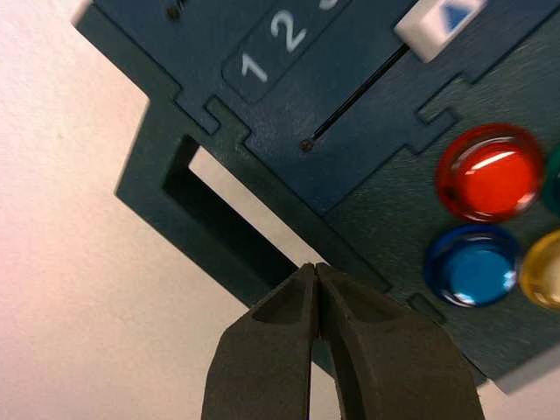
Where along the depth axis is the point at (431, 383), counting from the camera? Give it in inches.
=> The depth of the point at (431, 383) is 2.7 inches.
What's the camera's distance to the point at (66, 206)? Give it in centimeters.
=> The distance from the camera to the point at (66, 206) is 24.5 centimeters.
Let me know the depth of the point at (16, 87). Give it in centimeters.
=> The point at (16, 87) is at a depth of 22.0 centimeters.
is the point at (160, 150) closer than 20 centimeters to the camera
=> Yes
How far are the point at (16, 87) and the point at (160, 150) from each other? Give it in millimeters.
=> A string stretched from the point at (16, 87) to the point at (160, 150) would measure 150 millimeters.
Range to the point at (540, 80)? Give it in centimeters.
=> The point at (540, 80) lies at roughly 11.0 centimeters from the camera.
